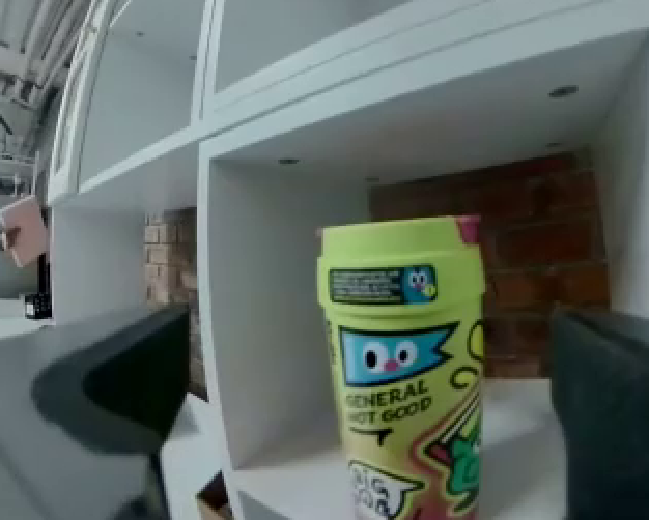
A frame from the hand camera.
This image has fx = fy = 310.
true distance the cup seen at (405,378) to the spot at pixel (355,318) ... 3.3 cm.
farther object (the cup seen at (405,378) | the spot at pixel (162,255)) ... The spot at pixel (162,255).
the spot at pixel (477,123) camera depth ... 16.2 cm.
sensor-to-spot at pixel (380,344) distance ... 13.3 cm.
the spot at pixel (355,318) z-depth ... 13.8 cm.
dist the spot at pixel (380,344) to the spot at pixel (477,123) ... 13.7 cm.
